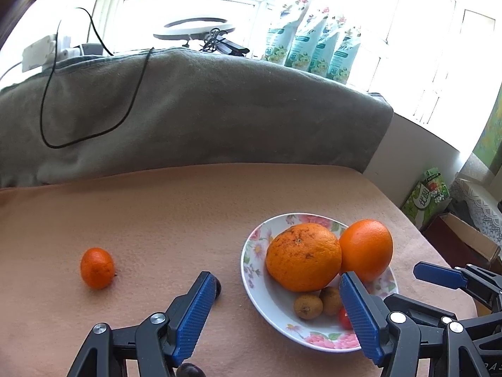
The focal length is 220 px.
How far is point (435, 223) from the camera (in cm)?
65.3
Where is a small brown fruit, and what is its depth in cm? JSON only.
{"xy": [308, 305], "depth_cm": 18.3}
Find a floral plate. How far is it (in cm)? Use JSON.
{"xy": [322, 334], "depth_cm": 16.9}
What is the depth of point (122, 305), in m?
0.15
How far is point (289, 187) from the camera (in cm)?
36.3
